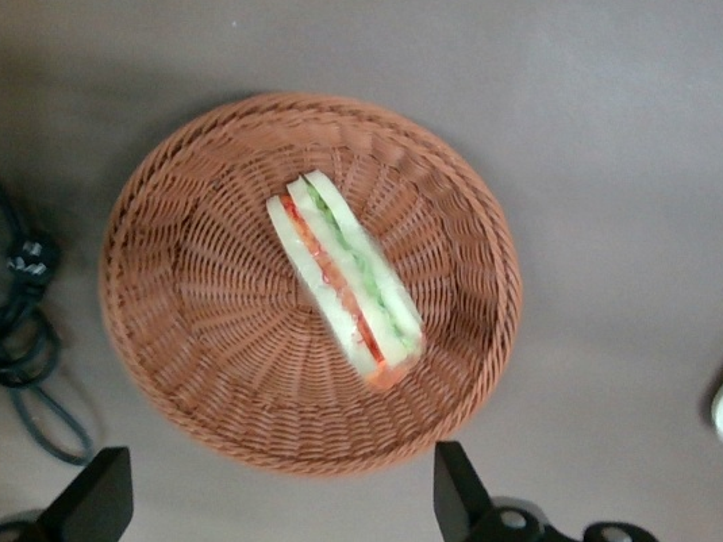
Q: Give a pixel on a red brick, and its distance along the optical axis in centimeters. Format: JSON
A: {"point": null, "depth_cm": null}
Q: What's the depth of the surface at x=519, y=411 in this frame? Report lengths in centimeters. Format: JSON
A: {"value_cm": 46.1}
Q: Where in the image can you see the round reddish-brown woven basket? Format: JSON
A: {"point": [164, 342]}
